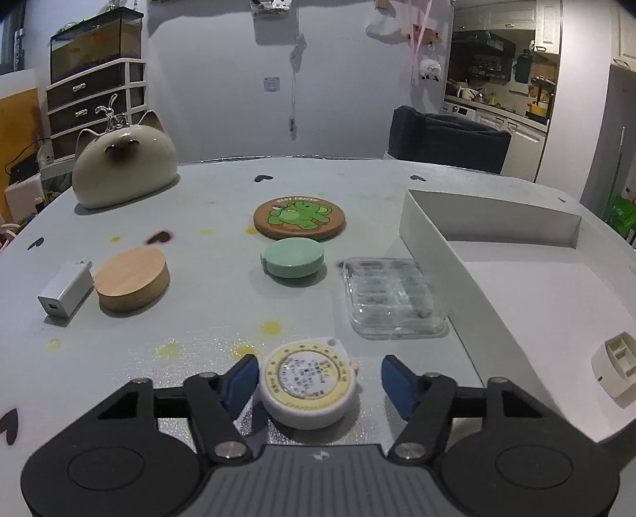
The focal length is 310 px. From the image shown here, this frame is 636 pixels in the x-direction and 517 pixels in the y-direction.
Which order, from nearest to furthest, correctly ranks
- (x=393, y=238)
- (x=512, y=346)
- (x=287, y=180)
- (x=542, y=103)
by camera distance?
1. (x=512, y=346)
2. (x=393, y=238)
3. (x=287, y=180)
4. (x=542, y=103)

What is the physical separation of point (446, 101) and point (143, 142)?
3.11m

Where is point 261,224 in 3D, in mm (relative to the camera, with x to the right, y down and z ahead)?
(-57, -35, 304)

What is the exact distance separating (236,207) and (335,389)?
0.876 feet

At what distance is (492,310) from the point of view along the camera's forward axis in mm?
153

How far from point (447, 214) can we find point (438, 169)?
0.969 ft

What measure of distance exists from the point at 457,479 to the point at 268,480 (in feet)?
0.12

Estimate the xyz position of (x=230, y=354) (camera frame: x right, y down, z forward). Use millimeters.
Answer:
(-55, 59, 179)

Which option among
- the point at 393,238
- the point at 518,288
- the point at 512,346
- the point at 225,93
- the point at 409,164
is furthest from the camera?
the point at 225,93

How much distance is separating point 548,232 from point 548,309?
0.18 m

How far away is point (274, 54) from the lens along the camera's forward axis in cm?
89.8

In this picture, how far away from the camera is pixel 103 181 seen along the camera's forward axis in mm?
338

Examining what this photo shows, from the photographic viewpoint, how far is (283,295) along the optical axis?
9.00 inches

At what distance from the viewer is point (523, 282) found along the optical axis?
257 millimetres

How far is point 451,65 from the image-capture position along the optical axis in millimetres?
2653

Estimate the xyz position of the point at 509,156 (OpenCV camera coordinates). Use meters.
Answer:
(1.439, -0.818, 1.902)

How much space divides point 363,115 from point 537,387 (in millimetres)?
1133

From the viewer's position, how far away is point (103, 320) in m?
0.19

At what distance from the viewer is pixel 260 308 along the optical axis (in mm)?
215

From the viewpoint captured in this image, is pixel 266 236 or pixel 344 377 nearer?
pixel 344 377

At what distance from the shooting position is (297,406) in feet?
0.44

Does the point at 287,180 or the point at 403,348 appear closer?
the point at 403,348

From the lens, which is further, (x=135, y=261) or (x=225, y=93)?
(x=225, y=93)
